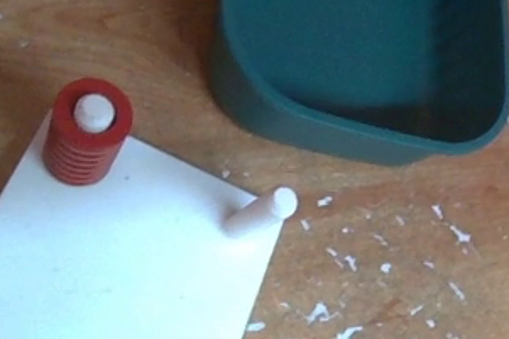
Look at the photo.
### The smaller red spring at (x=78, y=158) — how wide is it in reality in mm?
27 mm

### Let me check the distance from the bare white peg at (x=274, y=205) to the teal tray at (x=361, y=48). [mm]
162 mm

### Can you see whether the white base plate or the teal tray is farther from the camera?
The teal tray

### Depth to the smaller red spring at (x=78, y=158), please. [mm]
255 mm

### camera to the bare white peg at (x=274, y=205) distance pls
[mm]
266 mm

